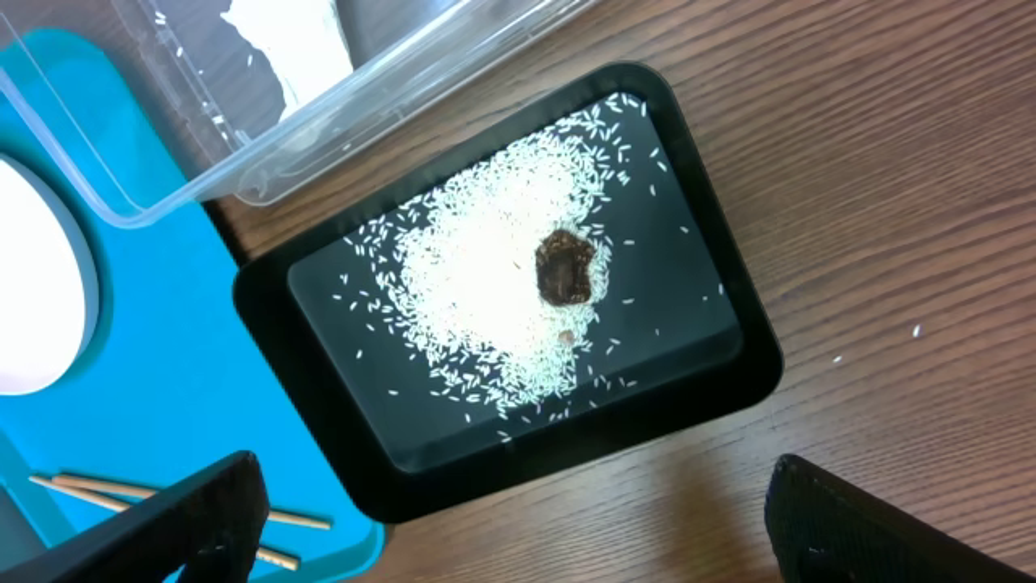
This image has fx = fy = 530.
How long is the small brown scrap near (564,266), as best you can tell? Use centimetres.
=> 4.6 centimetres
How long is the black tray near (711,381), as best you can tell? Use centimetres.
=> 28.4 centimetres
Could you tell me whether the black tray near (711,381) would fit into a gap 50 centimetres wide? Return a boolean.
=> true
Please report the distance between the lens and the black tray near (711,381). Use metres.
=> 0.311 metres
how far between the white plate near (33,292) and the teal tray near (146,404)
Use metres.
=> 0.114 metres
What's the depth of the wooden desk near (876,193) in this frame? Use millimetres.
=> 276 millimetres
